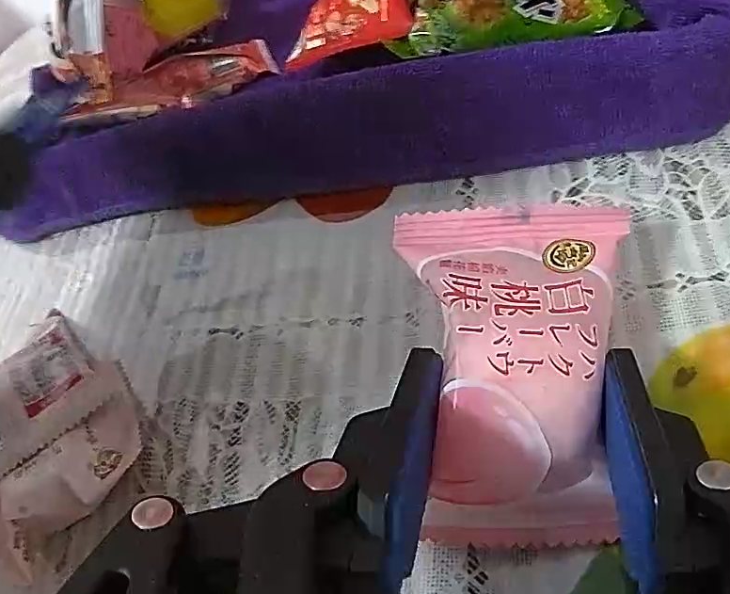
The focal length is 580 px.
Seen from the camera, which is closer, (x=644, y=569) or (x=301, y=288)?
(x=644, y=569)

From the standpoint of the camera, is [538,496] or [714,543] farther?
[538,496]

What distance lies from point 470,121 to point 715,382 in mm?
95

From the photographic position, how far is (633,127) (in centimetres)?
14.3

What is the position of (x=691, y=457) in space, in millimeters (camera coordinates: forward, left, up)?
(78, -49, -27)

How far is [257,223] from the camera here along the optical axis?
19.2 cm

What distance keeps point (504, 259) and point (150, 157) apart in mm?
135

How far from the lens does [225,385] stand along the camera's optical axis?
161mm

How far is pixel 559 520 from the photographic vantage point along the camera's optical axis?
0.334 feet

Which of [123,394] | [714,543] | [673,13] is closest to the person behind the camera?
[714,543]

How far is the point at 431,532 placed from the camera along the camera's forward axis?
11.2 centimetres

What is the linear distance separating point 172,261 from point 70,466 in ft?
0.27

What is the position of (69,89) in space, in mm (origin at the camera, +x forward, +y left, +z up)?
(221, 136, 82)

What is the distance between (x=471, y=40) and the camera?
0.18 m

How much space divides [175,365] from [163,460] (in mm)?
31

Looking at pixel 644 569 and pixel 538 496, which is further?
pixel 538 496

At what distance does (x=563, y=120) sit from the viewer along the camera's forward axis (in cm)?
14.7

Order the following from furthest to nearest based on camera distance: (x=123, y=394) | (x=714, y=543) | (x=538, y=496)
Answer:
(x=123, y=394)
(x=538, y=496)
(x=714, y=543)

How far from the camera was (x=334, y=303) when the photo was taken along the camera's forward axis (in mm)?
162

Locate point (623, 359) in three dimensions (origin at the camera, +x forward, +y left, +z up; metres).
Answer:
(0.104, -0.049, -0.013)

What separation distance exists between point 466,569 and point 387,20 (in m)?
0.18

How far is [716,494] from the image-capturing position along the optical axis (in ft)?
0.22

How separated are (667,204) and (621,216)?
31 mm
